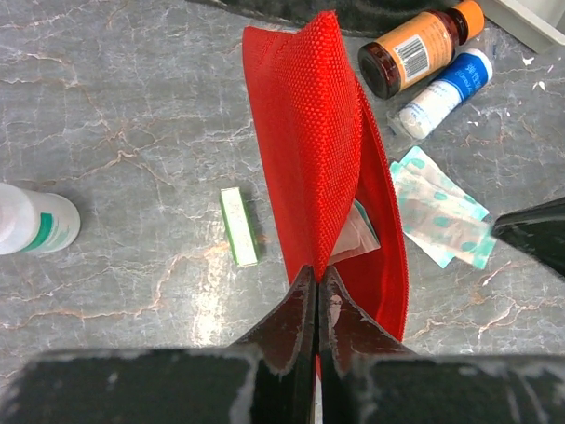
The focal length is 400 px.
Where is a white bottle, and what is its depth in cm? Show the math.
Pixel: (6, 219)
Edges: (1, 184), (1, 253)
Apparent size = 253 - 184 = 69 px
Physical size ≈ 4.3 cm
Depth = focal length × physical size / apparent size = 400 × 4.3 / 69 = 24.9 cm
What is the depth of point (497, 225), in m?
0.26
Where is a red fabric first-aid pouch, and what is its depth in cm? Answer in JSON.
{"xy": [318, 137], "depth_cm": 10.6}
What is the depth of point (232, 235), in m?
0.29
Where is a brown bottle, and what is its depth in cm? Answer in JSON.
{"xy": [411, 51], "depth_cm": 29.8}
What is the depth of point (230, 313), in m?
0.33
